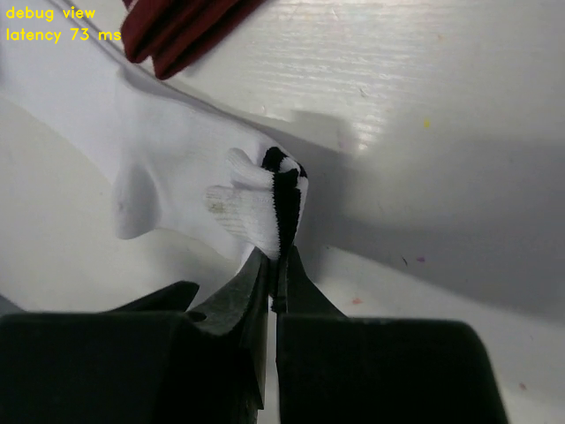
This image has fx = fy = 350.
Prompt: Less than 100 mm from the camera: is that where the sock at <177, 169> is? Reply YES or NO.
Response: NO

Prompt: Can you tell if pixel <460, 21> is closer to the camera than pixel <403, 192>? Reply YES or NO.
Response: YES

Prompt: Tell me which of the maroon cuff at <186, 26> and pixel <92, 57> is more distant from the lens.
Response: pixel <92, 57>

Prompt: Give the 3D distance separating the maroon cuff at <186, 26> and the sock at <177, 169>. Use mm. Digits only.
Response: 72

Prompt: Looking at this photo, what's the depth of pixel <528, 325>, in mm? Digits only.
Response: 126

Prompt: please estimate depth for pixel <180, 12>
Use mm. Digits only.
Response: 121

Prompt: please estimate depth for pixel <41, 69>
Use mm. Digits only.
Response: 205

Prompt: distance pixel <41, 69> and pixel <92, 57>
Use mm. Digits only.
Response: 55

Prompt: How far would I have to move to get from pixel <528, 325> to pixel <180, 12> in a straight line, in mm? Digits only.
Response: 169

